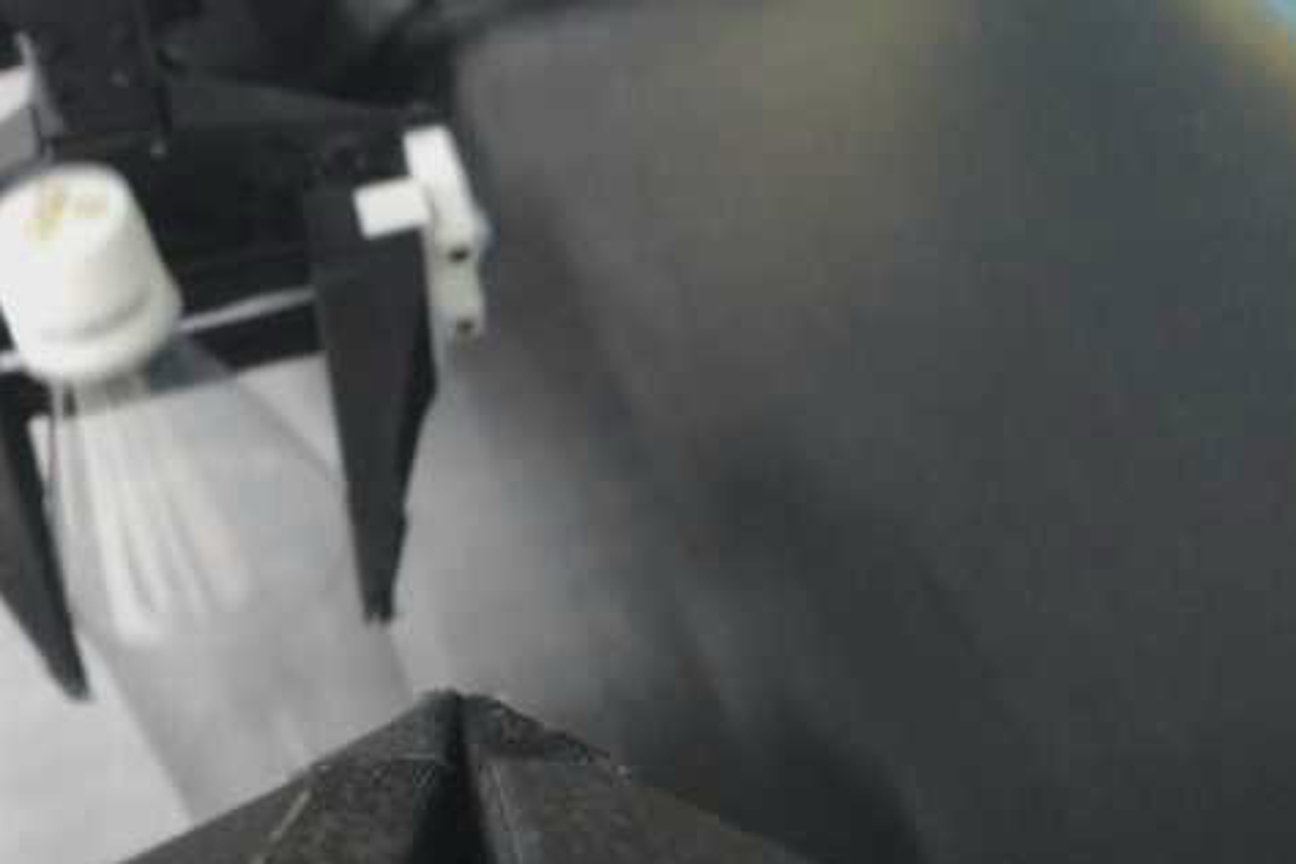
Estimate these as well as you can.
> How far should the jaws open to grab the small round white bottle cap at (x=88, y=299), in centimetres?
3.2 centimetres.
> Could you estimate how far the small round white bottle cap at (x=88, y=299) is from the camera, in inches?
13.3 inches.
